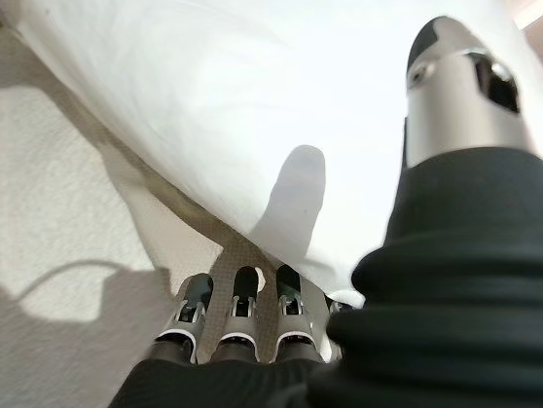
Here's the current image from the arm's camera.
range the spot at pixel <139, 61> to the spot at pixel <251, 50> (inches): 2.7
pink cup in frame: No.
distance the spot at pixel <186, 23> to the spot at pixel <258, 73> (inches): 2.2
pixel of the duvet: <249, 113>
